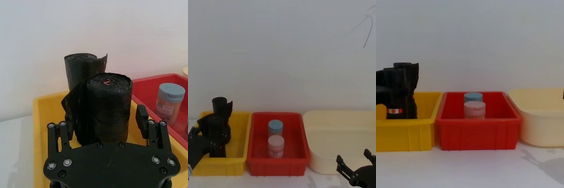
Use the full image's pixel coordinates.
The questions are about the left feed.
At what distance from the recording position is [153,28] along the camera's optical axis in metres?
0.403

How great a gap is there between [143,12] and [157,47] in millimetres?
106

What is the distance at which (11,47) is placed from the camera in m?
0.324

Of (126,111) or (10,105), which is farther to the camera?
(10,105)

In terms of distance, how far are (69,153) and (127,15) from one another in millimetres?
359

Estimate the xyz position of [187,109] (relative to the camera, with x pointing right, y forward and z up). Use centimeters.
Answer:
(23.1, 36.4, -3.8)

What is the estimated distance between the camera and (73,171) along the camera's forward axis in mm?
96

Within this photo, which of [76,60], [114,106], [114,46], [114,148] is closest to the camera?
[114,148]

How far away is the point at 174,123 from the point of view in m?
0.325

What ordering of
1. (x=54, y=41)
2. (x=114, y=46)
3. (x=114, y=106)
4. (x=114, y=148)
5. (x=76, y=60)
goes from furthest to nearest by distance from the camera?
(x=114, y=46) → (x=54, y=41) → (x=76, y=60) → (x=114, y=106) → (x=114, y=148)

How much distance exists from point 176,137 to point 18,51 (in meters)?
0.332

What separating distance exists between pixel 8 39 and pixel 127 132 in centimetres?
29.3

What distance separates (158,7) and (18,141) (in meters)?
0.449

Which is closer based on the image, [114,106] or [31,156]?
[114,106]

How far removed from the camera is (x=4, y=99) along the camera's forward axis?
36.4cm

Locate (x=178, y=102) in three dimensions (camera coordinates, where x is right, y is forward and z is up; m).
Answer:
(0.167, 0.292, -0.017)

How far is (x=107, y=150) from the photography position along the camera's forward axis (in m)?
0.107

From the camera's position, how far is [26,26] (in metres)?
0.315

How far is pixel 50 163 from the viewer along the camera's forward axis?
0.335 ft

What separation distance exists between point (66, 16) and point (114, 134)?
27.6cm

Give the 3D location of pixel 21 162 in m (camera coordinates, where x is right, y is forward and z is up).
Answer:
(-0.124, 0.269, -0.117)

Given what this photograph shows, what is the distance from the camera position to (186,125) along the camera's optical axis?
25.7cm

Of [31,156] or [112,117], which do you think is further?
[31,156]
